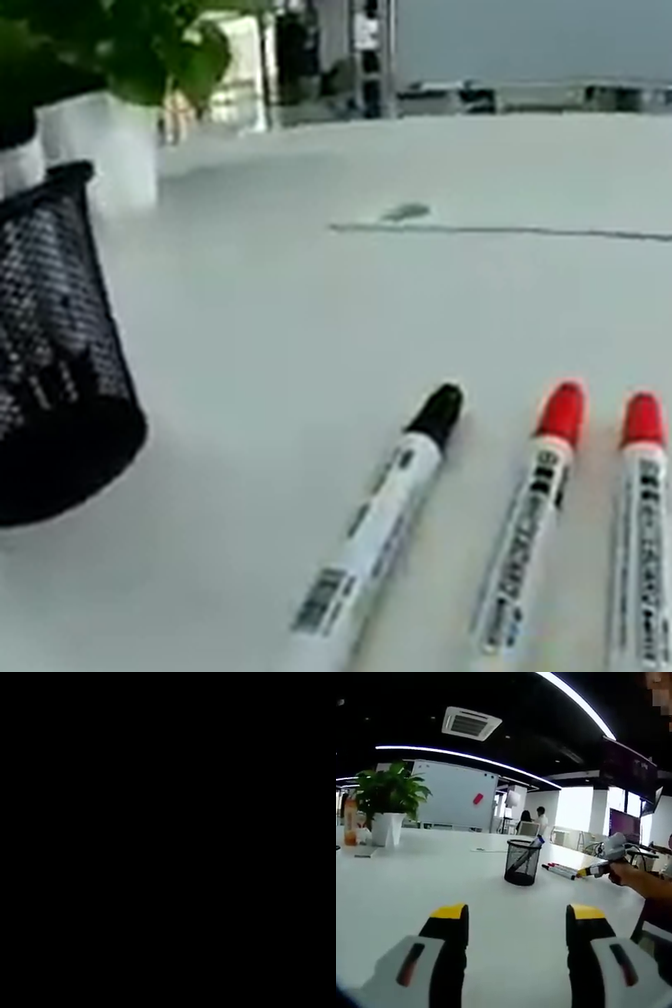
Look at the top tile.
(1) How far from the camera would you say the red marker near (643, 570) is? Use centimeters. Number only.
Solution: 12.9
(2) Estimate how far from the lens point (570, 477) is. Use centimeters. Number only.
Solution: 18.4
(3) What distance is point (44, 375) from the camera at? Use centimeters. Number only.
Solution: 21.6
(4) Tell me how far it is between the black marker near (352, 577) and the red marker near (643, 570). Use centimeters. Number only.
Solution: 6.4
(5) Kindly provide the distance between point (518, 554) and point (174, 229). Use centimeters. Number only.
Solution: 50.3
